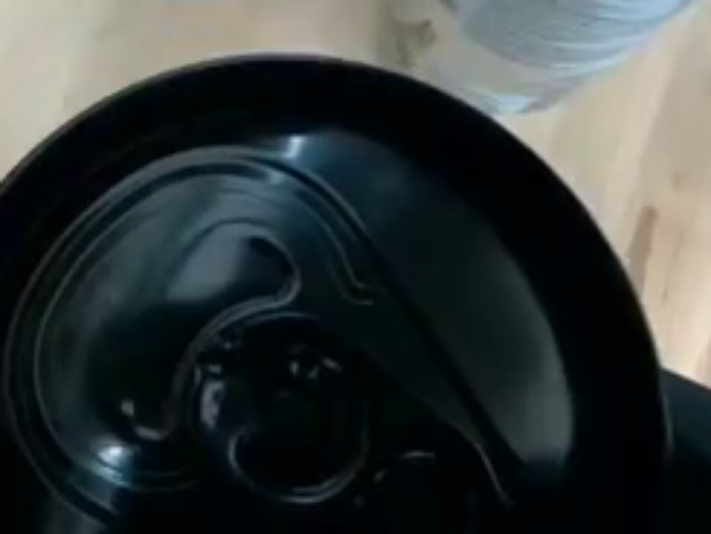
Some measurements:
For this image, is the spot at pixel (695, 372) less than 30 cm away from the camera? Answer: nope
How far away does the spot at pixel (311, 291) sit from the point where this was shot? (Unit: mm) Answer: It's 74 mm away.
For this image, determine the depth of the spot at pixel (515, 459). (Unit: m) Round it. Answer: The depth is 0.08 m.
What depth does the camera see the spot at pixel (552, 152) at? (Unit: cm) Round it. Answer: Somewhere near 43 cm.
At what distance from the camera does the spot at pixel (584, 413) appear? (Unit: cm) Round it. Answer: The camera is 9 cm from the spot at pixel (584, 413).
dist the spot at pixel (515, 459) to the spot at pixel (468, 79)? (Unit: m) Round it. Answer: ~0.17 m
